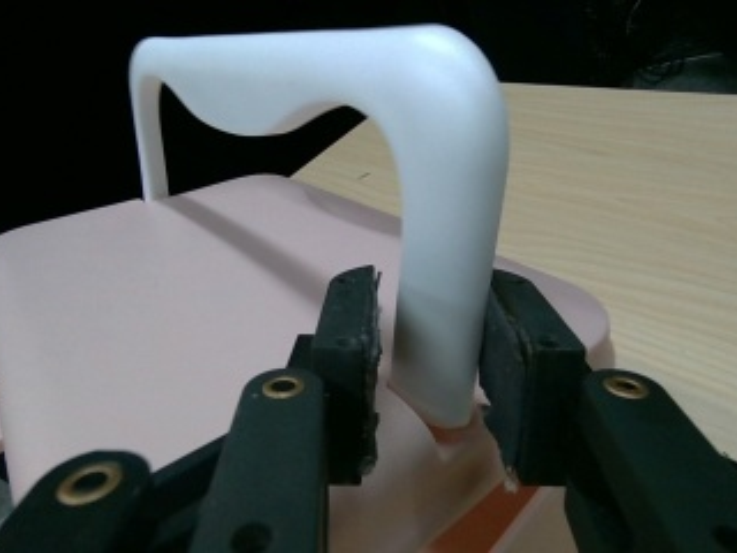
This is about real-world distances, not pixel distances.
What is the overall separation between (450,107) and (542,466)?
0.187 feet

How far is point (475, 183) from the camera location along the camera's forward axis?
0.080 meters

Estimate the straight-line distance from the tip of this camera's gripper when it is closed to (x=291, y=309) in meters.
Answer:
0.054

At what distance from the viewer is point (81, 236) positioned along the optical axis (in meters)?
0.215

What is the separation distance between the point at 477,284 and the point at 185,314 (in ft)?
0.344

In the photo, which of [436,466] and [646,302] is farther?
[646,302]

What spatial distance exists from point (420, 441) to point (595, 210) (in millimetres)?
358

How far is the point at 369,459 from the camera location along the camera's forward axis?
0.254 feet

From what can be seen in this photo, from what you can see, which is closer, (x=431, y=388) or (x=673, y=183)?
(x=431, y=388)

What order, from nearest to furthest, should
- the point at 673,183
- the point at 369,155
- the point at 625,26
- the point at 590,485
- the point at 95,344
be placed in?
the point at 590,485, the point at 95,344, the point at 673,183, the point at 369,155, the point at 625,26

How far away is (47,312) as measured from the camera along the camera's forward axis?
0.166 metres

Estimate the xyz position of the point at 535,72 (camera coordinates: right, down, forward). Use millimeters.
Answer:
(526, -642, 1552)

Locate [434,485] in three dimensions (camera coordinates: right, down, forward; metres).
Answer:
(0.012, 0.038, 0.092)

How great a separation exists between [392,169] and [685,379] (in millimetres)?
364

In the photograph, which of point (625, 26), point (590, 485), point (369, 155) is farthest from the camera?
point (625, 26)

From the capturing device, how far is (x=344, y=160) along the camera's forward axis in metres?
0.611

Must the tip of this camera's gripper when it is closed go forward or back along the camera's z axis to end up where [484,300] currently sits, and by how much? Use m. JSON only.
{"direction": "back", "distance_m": 0.022}

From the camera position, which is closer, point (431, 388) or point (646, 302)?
point (431, 388)

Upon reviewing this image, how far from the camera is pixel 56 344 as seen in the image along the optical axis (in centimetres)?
14.2

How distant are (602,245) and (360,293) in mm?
329

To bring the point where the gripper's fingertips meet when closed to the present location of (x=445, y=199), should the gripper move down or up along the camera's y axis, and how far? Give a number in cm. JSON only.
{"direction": "up", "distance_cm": 1.9}

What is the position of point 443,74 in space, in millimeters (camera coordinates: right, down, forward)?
(11, -30, 75)

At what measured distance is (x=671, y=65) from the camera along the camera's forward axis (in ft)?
5.515

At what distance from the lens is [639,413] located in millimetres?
63

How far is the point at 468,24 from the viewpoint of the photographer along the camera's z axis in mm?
1514

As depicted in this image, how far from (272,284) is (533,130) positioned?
43.0 cm

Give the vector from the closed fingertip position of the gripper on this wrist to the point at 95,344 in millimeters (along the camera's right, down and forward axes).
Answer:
(-88, 12, 28)
